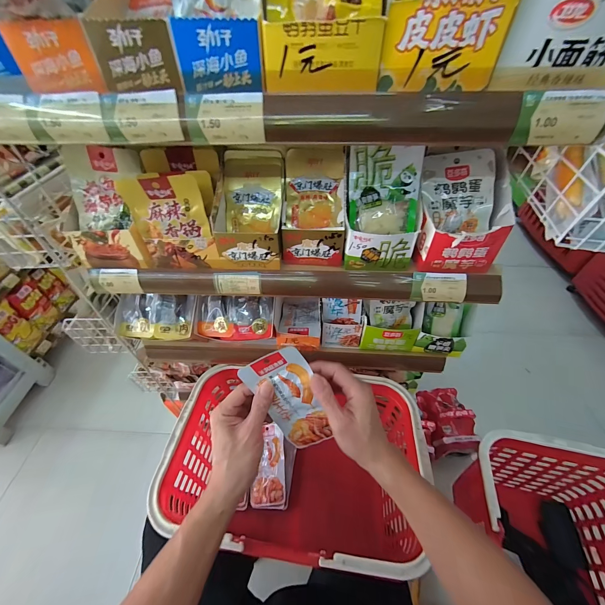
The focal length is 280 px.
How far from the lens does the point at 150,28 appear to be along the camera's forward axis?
219mm

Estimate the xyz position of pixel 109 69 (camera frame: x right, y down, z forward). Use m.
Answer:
(-0.166, -0.201, 0.239)

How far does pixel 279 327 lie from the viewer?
1.768ft

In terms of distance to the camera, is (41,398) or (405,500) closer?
(405,500)

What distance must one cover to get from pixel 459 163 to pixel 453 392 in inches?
41.45

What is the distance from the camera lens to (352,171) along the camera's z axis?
0.350m

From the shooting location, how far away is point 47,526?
43.69 inches

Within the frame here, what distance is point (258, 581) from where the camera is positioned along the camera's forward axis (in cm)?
69.2

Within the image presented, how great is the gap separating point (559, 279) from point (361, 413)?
238.3 centimetres

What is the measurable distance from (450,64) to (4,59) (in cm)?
37.6

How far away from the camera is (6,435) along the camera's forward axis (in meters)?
1.203

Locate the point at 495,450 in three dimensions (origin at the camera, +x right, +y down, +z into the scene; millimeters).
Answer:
(390, 298, 561)

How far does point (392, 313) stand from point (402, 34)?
365mm

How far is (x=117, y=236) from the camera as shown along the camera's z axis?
364 mm

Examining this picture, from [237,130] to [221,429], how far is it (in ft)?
1.032

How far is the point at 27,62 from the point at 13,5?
0.045 m

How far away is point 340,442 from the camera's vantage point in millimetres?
322

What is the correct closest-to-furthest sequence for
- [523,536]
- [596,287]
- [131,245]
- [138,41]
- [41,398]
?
[138,41] < [131,245] < [523,536] < [41,398] < [596,287]

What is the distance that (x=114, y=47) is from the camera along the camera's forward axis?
0.226 meters

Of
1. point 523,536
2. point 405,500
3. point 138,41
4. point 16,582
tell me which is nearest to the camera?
point 138,41

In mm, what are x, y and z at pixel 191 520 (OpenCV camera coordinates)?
(-115, 227, 290)

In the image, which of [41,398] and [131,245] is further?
[41,398]

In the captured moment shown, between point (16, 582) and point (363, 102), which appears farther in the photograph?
point (16, 582)
